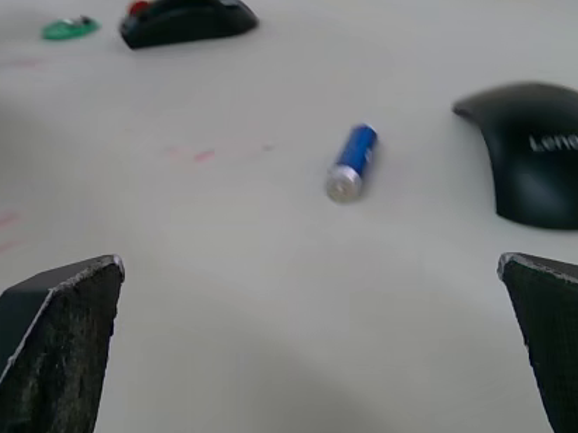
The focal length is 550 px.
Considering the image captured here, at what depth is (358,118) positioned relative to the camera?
0.921 ft

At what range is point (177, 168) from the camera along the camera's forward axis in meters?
0.256

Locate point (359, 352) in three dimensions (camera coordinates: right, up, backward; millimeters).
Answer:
(20, -39, -157)

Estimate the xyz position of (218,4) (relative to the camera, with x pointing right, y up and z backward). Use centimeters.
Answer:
(-5.2, 15.4, -40.4)

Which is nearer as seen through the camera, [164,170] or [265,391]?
[265,391]

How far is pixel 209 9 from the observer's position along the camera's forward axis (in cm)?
40.3

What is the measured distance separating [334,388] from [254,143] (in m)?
0.149

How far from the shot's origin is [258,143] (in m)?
0.269

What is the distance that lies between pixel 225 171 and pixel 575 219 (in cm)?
14.2

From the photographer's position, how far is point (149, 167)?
25.9 cm

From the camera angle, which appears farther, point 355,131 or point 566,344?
point 355,131

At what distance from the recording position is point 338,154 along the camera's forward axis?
241 millimetres

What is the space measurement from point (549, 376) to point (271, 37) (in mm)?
356

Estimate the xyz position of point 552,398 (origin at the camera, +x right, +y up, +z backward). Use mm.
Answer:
(41, -29, -86)

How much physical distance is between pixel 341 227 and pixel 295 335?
2.24 inches

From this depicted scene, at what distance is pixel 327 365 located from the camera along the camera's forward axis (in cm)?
15.5

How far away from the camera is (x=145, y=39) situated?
15.97 inches

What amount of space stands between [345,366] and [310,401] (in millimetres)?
15

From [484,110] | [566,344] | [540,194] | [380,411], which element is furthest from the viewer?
[484,110]

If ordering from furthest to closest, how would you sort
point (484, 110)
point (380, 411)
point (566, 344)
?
1. point (484, 110)
2. point (380, 411)
3. point (566, 344)

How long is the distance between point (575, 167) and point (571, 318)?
0.140 meters

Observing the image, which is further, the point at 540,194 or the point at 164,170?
the point at 164,170

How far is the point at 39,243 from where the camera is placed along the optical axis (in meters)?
0.217
